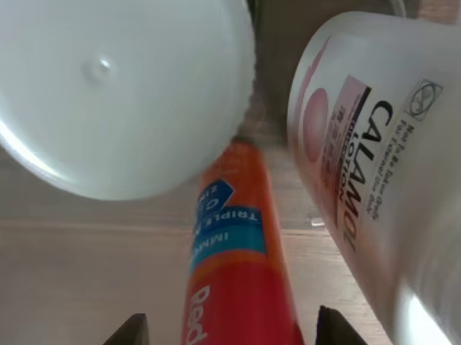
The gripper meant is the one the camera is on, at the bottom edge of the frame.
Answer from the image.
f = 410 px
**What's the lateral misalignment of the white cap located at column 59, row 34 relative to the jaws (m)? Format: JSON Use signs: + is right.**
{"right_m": -0.014}

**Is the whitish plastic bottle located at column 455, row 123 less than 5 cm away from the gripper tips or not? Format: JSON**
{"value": false}

